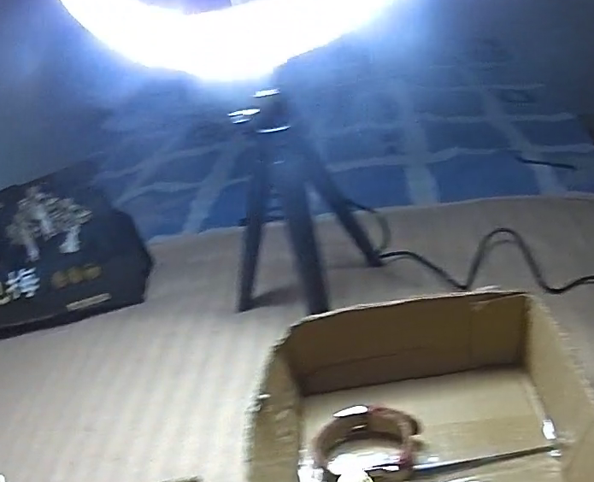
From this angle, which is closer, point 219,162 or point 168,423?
point 168,423

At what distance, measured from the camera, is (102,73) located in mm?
1098

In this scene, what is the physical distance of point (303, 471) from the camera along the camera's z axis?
0.29m

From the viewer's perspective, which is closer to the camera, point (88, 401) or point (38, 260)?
point (88, 401)

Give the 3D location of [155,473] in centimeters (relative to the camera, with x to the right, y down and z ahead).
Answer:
(-10.0, 15.3, 32.6)

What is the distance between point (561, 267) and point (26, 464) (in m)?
0.48

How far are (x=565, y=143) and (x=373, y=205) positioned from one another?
0.32 metres

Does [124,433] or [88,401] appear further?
[88,401]

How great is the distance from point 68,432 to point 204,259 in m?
0.23

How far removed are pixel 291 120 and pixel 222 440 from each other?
22.4 cm

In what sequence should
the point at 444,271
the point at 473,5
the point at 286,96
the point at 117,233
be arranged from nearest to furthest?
the point at 286,96 < the point at 444,271 < the point at 117,233 < the point at 473,5

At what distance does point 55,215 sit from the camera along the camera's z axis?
1.579 feet

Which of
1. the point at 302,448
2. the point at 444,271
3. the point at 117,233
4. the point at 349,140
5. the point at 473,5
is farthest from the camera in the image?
the point at 473,5

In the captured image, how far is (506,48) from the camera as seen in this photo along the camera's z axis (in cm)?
121.2

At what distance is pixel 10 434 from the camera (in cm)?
39.3

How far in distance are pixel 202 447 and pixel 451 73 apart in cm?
96.9

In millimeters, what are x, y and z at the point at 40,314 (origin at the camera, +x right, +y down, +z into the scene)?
(-274, 64, 511)

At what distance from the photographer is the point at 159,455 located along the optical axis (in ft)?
1.11

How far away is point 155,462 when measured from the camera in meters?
0.33

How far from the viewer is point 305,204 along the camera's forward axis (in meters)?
0.37

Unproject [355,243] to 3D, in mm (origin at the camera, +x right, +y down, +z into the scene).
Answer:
(52, 2, 463)

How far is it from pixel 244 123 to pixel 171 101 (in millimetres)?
843

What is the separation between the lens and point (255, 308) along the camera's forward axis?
46.2 centimetres
